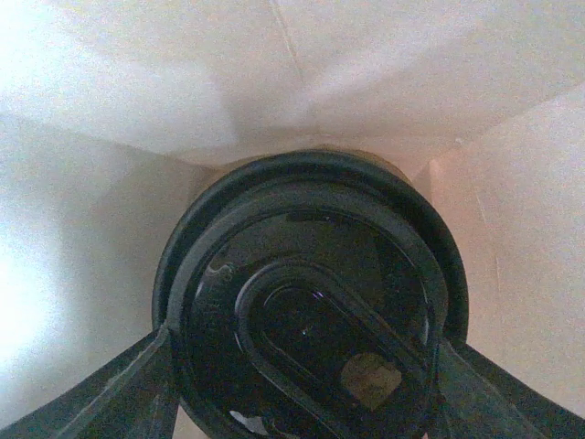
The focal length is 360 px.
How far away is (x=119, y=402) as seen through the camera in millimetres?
63

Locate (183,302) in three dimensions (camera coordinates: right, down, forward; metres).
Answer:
(-0.026, 0.020, 0.089)

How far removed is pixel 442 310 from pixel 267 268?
0.144ft

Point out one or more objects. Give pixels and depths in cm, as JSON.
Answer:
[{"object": "black lid", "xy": [311, 302], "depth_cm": 8.9}]

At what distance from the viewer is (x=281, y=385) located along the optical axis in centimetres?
8.6

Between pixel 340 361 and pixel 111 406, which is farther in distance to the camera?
pixel 340 361

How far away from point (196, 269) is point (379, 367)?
0.051m

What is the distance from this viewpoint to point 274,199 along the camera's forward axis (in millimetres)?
88

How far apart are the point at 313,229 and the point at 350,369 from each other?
0.119 ft

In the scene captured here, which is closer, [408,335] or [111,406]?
[111,406]

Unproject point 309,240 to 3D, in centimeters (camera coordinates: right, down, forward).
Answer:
(0.5, 0.5, 8.9)

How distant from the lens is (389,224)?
86 millimetres

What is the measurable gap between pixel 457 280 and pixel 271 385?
0.056 m

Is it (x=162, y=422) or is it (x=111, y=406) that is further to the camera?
(x=162, y=422)

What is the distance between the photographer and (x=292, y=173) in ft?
0.319

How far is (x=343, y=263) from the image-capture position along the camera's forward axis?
8.9 centimetres

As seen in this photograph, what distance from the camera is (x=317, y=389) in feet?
0.288

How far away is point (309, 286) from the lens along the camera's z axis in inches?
3.47
